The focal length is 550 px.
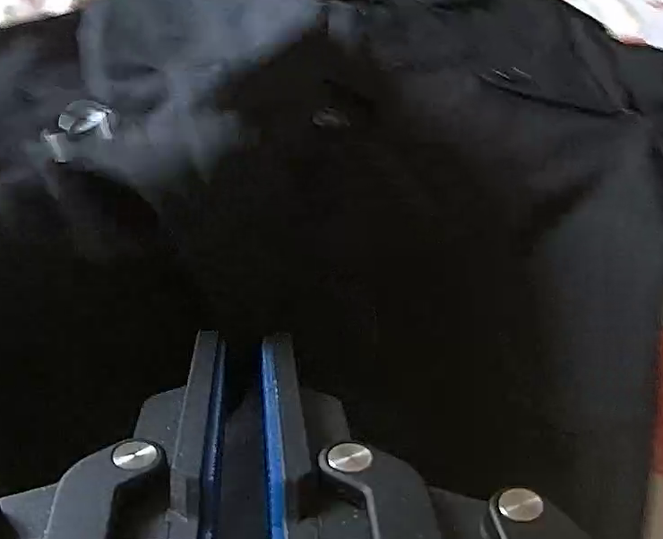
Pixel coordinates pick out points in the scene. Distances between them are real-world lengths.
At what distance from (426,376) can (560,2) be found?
0.381m

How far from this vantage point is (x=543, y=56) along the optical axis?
1.219 feet

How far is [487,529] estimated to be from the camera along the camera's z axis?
7.0 cm

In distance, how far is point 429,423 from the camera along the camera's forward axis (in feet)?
0.603

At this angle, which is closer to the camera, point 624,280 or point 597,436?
point 597,436

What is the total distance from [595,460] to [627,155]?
6.95 inches

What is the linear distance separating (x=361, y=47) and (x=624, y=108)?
19.1cm

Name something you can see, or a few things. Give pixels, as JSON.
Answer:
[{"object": "coat", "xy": [348, 169]}]

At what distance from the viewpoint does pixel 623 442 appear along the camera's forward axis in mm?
168

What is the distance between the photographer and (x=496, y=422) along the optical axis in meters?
0.182

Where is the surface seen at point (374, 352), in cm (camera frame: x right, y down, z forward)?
(1.6, 3.1, 20.3)

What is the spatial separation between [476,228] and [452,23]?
0.234m

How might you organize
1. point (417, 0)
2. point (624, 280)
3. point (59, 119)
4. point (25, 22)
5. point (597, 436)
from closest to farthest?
point (597, 436) → point (624, 280) → point (59, 119) → point (25, 22) → point (417, 0)

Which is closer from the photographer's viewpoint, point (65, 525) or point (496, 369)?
point (65, 525)

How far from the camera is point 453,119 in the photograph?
0.312 m

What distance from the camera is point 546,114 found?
1.039 ft

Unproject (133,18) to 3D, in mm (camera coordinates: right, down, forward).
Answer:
(-141, -183, 355)

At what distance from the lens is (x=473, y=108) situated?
322 millimetres
